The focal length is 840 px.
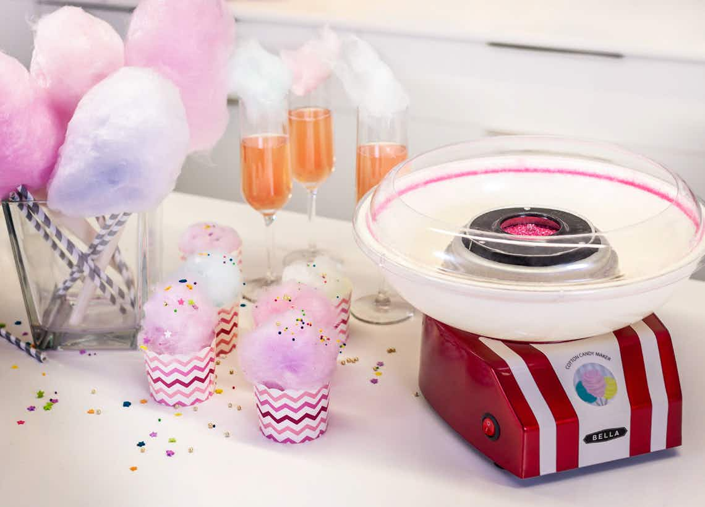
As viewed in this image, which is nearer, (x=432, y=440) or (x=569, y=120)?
(x=432, y=440)

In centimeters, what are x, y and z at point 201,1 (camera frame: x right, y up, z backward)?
(-20, 33, -111)

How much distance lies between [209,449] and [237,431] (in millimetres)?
47

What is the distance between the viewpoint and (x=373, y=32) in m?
2.00

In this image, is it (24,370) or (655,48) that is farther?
(655,48)

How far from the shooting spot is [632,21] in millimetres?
1945

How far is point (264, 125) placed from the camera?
4.32 ft

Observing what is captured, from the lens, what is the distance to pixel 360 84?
1318 millimetres

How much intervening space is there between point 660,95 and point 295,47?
2.80 feet

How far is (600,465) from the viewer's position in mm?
997

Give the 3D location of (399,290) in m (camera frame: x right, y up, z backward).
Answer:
(0.06, -0.04, -1.01)

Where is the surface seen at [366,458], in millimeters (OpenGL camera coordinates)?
(17, -246, -1014)

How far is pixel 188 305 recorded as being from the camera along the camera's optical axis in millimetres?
1071

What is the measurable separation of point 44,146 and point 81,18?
7.3 inches

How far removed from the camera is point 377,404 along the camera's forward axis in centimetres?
112

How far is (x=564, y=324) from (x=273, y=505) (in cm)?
38

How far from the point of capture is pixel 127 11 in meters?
2.29

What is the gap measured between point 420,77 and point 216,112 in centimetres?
90

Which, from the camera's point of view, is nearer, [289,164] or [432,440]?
[432,440]

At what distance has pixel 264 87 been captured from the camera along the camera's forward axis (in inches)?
50.5

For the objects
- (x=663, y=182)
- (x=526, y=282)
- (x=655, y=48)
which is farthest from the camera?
(x=655, y=48)

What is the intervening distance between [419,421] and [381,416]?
0.05 metres

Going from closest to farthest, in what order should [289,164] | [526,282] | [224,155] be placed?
[526,282] < [289,164] < [224,155]
